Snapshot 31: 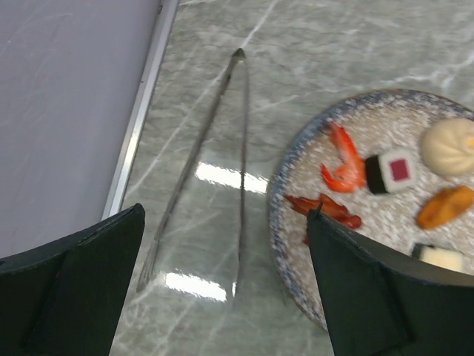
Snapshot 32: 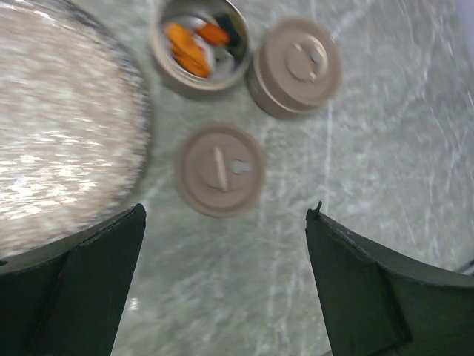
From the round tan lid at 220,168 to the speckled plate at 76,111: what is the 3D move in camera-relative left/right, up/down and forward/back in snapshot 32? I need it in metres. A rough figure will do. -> 0.15 left, 0.06 up, 0.05 back
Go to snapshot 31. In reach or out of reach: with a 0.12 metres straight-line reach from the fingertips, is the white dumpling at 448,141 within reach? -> No.
